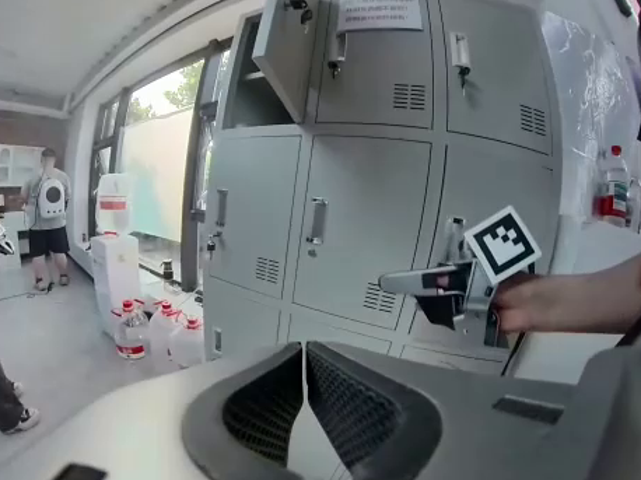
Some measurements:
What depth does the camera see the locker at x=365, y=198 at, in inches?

17.3

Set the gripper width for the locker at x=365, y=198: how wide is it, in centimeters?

25.5

